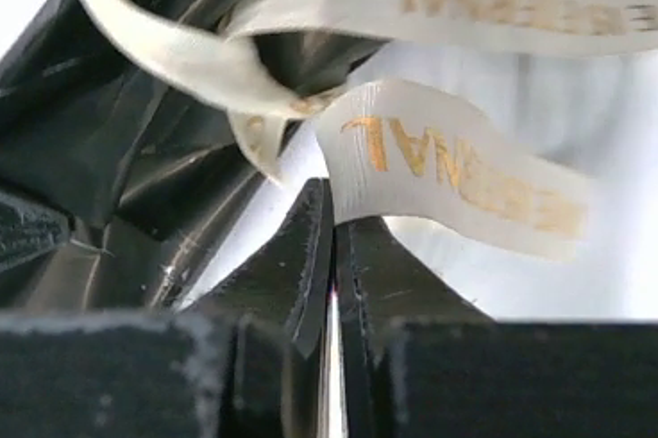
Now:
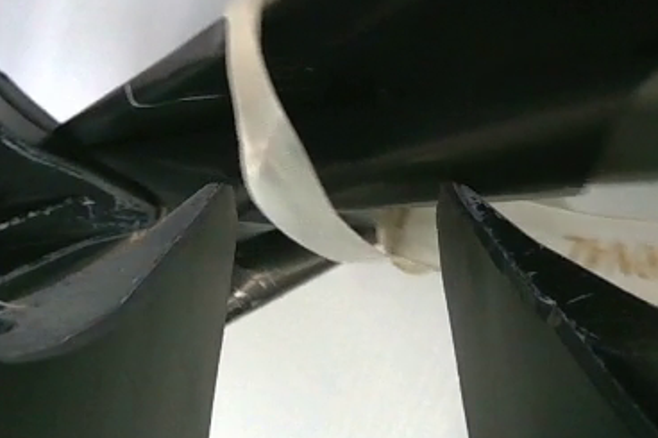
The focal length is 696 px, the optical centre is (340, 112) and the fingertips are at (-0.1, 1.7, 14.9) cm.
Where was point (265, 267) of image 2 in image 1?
[184, 229]
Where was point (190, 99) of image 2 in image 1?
[51, 71]
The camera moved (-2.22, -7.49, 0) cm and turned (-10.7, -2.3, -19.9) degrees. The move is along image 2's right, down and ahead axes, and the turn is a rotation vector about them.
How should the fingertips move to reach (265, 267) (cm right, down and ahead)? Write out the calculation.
Match in image 1: (184, 229)
Lens distortion: small
With the camera's turn undone = (184, 229) rotated by (10.7, 2.3, 19.9) degrees = (206, 46)
Shift in y = 46 - 267 = -221 px
Pixels from centre = 46 - 112 = -66 px
Depth = (focal length × move down - pixels from centre × move ahead) / shift = (696 × (-7.49) - (-66) × 0) / (-221) = (-5213.04 - 0) / (-221) = -5213.04 / (-221) = 23.6 cm
Right of the camera = (x - centre x) × depth / focal length = (265 - 340) × 23.6 / 696 = -2.5 cm
Down from the camera = (y - centre y) × depth / focal length = (267 - 112) × 23.6 / 696 = 5.3 cm
Offset = (right, down, depth) - fingertips = (-2.5, 5.3, 23.6) - (-0.1, 1.7, 14.9) = (-2.4, 3.6, 8.7) cm
Between the fingers? no
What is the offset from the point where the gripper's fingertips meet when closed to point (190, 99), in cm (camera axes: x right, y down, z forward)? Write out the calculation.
Match in image 1: (51, 71)
Lens distortion: small
With the camera's turn undone = (51, 71) rotated by (10.7, 2.3, 19.9) degrees = (126, -153)
Shift in y = -153 - 99 = -252 px
Pixels from centre = -153 - 112 = -265 px
Depth = (focal length × move down - pixels from centre × move ahead) / shift = (696 × (-7.49) - (-265) × 0) / (-252) = (-5213.04 - 0) / (-252) = -5213.04 / (-252) = 20.7 cm
Right of the camera = (x - centre x) × depth / focal length = (190 - 340) × 20.7 / 696 = -4.5 cm
Down from the camera = (y - centre y) × depth / focal length = (99 - 112) × 20.7 / 696 = -0.4 cm
Offset = (right, down, depth) - fingertips = (-4.5, -0.4, 20.7) - (-0.1, 1.7, 14.9) = (-4.4, -2.1, 5.8) cm
Between the fingers? no
